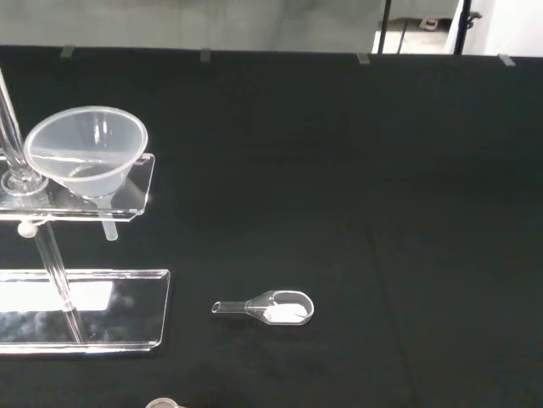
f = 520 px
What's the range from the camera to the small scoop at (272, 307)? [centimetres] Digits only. 54.6
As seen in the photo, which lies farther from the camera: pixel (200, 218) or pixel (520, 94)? pixel (520, 94)
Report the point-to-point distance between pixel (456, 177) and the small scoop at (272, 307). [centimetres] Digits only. 36.0
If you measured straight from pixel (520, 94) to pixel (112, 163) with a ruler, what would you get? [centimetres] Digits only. 77.6
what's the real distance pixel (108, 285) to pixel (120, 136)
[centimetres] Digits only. 20.5
